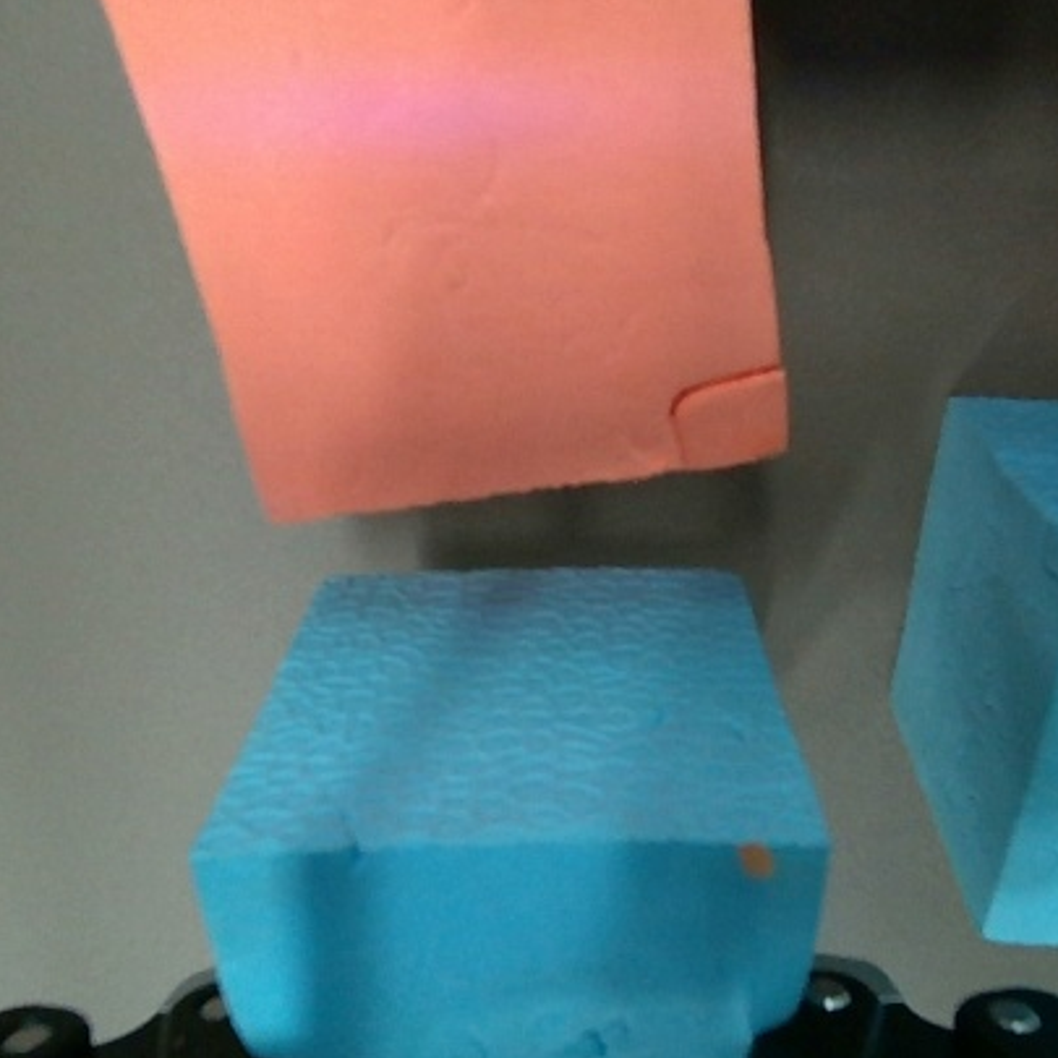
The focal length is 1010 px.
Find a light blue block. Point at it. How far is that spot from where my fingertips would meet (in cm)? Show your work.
Where the fingertips would meet: at (545, 894), depth ≈ 16.4 cm
Light blue block: at (492, 920), depth ≈ 9.5 cm
Forward = object depth - fingertip depth = 9.5 - 16.4 = -6.9 cm
Right of the fingertips ≈ 0.0 cm
Down from the fingertips ≈ -2.3 cm
Distance = √(forward² + right² + down²) = √((-6.9)² + 0.0² + (-2.3)²) = 7.3 cm
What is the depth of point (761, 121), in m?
0.150
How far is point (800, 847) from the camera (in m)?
0.093
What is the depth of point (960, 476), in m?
0.163
